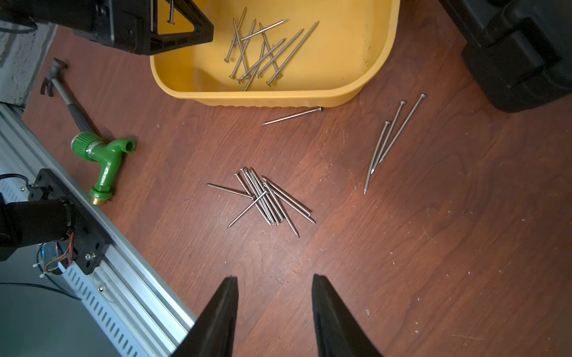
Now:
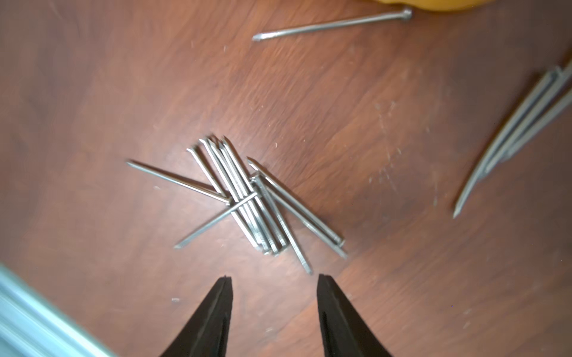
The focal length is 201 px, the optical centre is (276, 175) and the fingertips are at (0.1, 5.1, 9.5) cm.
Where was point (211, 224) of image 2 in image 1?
[245, 212]
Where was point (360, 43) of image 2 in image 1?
[305, 121]
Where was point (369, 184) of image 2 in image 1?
[320, 182]
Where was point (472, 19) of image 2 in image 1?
[349, 107]
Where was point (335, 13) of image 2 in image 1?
[294, 111]
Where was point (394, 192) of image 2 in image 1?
[333, 185]
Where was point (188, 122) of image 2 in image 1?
[235, 162]
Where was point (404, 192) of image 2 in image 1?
[338, 184]
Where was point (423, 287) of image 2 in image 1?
[361, 239]
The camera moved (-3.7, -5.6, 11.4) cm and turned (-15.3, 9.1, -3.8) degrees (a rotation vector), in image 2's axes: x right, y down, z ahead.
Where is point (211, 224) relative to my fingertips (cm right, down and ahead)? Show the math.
Match in image 1: (245, 212)
Lens distortion: small
With the camera's turn undone = (245, 212) rotated by (15.3, -9.1, 3.8) degrees = (211, 155)
Disparity in y = 155 − 224 = -69 px
Pixels from centre = 155 − 175 = -20 px
Depth = (focal length × move down − pixels from centre × move ahead) ÷ disparity = (201 × (-5.6) − (-20) × 11.4) ÷ (-69) = (-1125.6 − (-228)) ÷ (-69) = -897.6 ÷ (-69) = 13.0 cm
Right of the camera ≈ -4.2 cm
Down from the camera ≈ 3.0 cm
Offset = (right, down, depth) − fingertips = (-4.2, 3.0, 13.0) − (0.1, 5.1, 9.5) = (-4.3, -2.1, 3.5) cm
Between the fingers? no
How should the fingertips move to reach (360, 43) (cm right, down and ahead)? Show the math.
Match in image 1: (305, 121)
Lens distortion: small
With the camera's turn undone = (305, 121) rotated by (15.3, -9.1, 3.8) degrees = (280, 60)
Disparity in x = 280 − 360 = -80 px
Pixels from centre = 280 − 276 = 4 px
Depth = (focal length × move right − pixels from centre × move ahead) ÷ disparity = (201 × (-3.7) − 4 × 11.4) ÷ (-80) = (-743.7 − 45.6) ÷ (-80) = -789.3 ÷ (-80) = 9.9 cm
Right of the camera ≈ 4.2 cm
Down from the camera ≈ -6.1 cm
Offset = (right, down, depth) − fingertips = (4.2, -6.1, 9.9) − (0.1, 5.1, 9.5) = (4.1, -11.2, 0.4) cm
Between the fingers? no
